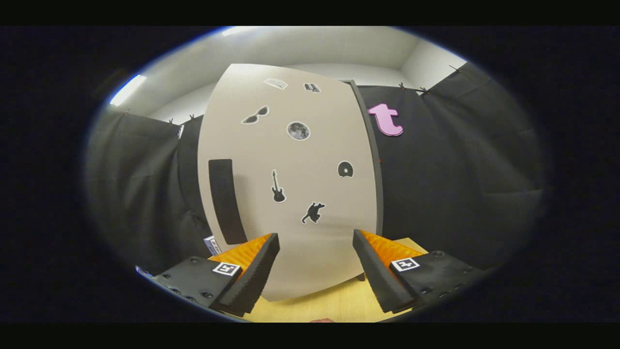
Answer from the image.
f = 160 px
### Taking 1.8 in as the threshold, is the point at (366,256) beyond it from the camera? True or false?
True

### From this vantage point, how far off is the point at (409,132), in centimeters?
81.8

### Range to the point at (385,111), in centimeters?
83.7

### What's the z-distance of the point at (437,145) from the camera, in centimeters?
78.6

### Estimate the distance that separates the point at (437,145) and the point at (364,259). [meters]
1.077

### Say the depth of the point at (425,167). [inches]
31.6

